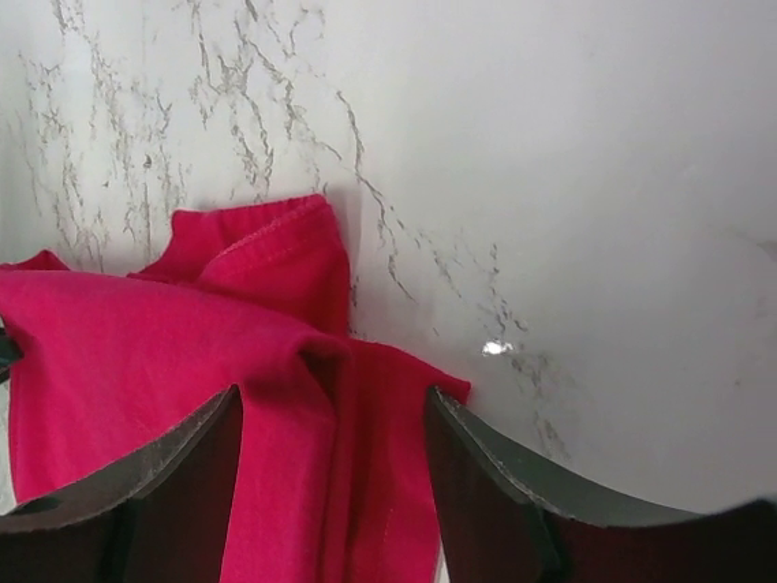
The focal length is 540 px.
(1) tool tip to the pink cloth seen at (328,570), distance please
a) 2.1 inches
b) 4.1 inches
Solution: a) 2.1 inches
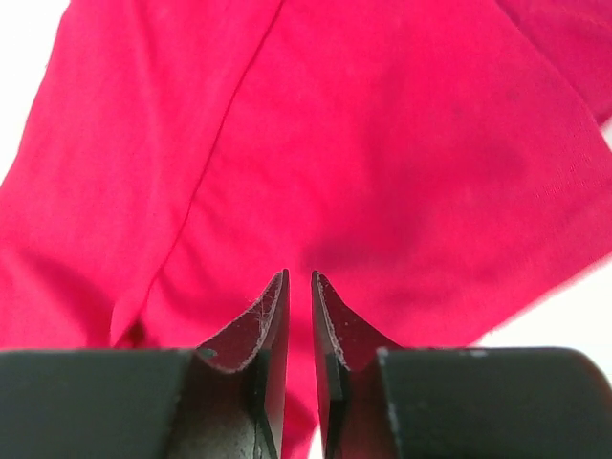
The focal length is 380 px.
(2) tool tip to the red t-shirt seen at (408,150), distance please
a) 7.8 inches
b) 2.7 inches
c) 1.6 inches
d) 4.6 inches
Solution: b) 2.7 inches
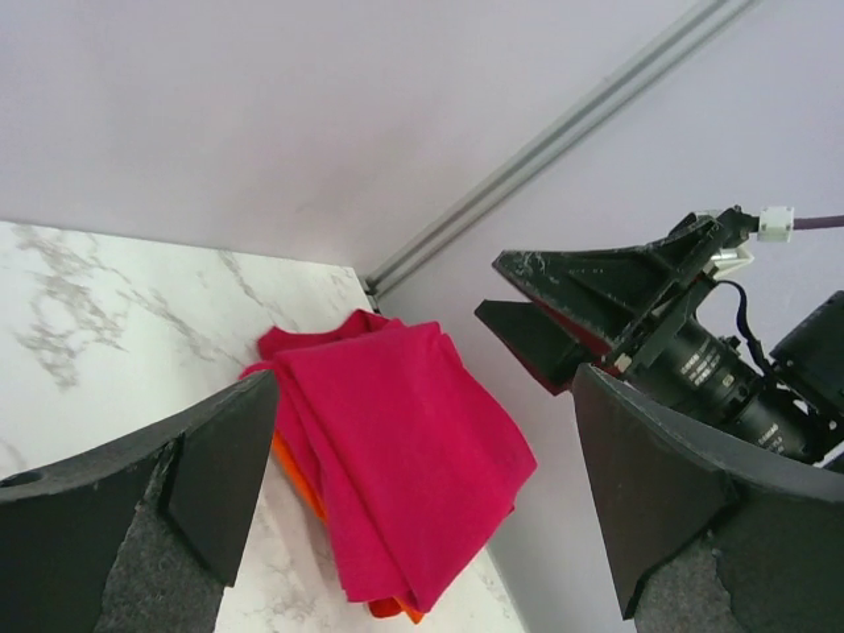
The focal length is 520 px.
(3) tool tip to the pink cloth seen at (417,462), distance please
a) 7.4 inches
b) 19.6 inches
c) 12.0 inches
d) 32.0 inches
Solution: c) 12.0 inches
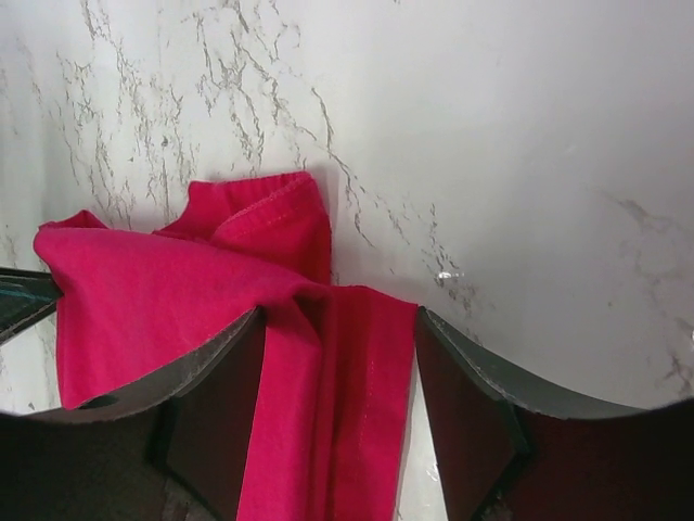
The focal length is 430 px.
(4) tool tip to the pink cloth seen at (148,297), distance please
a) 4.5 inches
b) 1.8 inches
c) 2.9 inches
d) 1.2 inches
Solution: a) 4.5 inches
